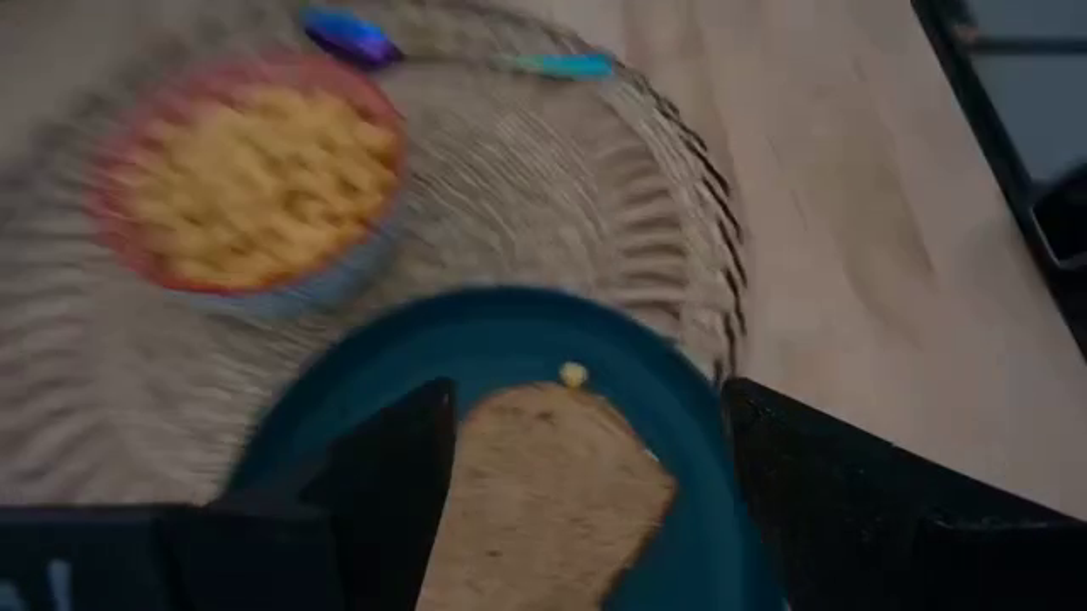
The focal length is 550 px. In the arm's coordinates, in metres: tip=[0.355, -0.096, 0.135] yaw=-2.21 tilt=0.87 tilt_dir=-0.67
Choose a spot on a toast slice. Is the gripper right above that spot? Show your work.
Toast slice: at (540, 496)
Spot straight below the gripper: (564, 511)
Offset right in the image ≈ -0.009 m
Offset up in the image ≈ 0.005 m
Image right, in the arm's axes = (cos(yaw), sin(yaw)) = (cos(-2.21), sin(-2.21)) = (-0.597, -0.803)
Image up, in the arm's axes = (-sin(yaw), cos(yaw)) = (0.803, -0.597)
Move = offset right · image right + offset up · image up = -0.009 · (-0.597, -0.803) + 0.005 · (0.803, -0.597) = (0.009, 0.004) m
New position = tip + move = (0.355, -0.096) + (0.009, 0.004) = (0.364, -0.092) m
Length of the move = √(0.009² + 0.004²) = 0.010 m
Lined up (within 0.02 m)? 0.010 < 0.02, so yes
